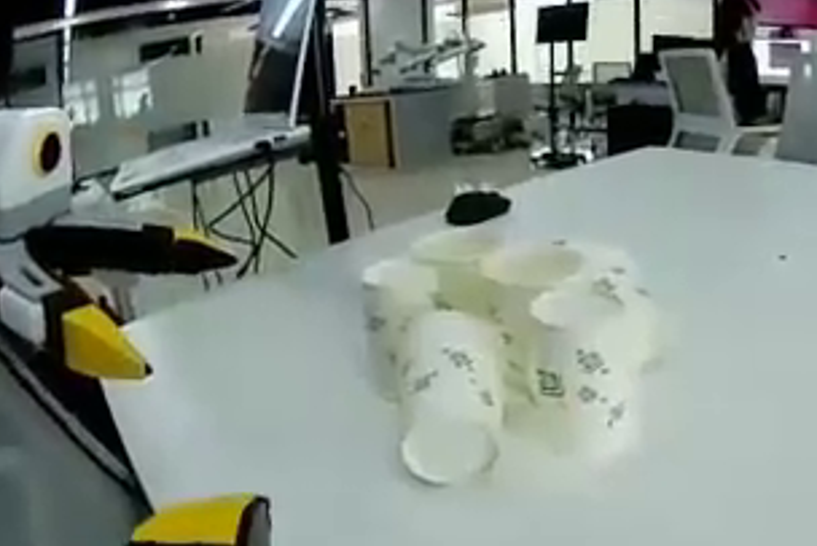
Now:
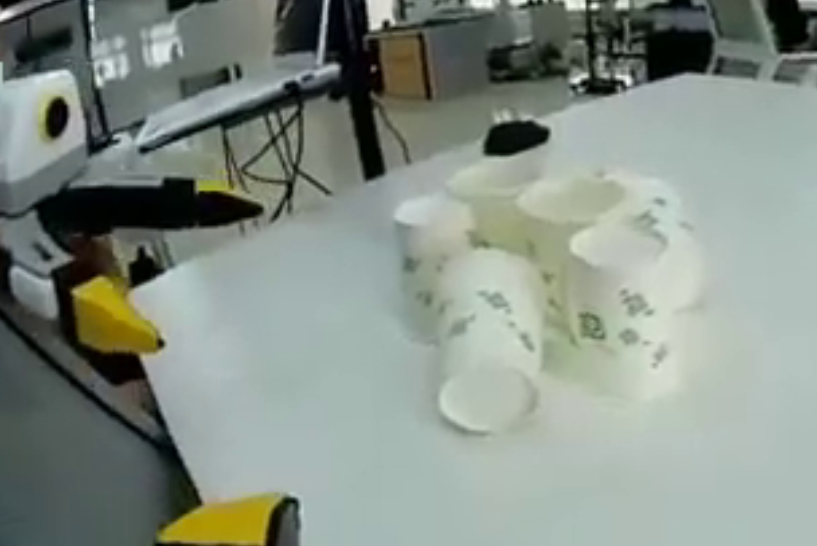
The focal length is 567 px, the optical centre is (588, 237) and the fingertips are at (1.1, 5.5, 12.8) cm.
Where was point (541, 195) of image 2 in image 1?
[502, 261]
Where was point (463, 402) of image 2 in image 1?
[425, 454]
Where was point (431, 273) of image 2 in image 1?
[395, 332]
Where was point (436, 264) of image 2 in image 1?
[400, 324]
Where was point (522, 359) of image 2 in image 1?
[483, 414]
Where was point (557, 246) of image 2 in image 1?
[518, 308]
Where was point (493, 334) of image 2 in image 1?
[455, 390]
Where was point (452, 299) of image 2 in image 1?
[416, 357]
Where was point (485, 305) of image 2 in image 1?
[447, 362]
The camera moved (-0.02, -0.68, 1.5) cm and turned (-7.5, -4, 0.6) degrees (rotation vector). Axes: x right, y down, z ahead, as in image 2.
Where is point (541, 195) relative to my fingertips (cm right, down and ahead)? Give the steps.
Same point in image 1: (502, 261)
Lens distortion: too large to triangulate
Depth by eye ≈ 37.8 cm
Right of the camera = (x − centre x) × depth ÷ focal length = (541 − 588) × 37.8 ÷ 567 = -3.1 cm
Down from the camera = (y − centre y) × depth ÷ focal length = (195 − 237) × 37.8 ÷ 567 = -2.8 cm
Offset = (right, down, depth) − fingertips = (-3.1, -2.8, 37.8) − (1.1, 5.5, 12.8) = (-4.2, -8.3, 25.0) cm
Between the fingers? no
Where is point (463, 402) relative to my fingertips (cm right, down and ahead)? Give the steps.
Same point in image 1: (425, 454)
Lens distortion: too large to triangulate
Depth by eye ≈ 28.1 cm
Right of the camera ≈ -6.5 cm
Down from the camera ≈ 8.5 cm
Offset = (right, down, depth) − fingertips = (-6.5, 8.5, 28.1) − (1.1, 5.5, 12.8) = (-7.6, 3.0, 15.3) cm
Between the fingers? no
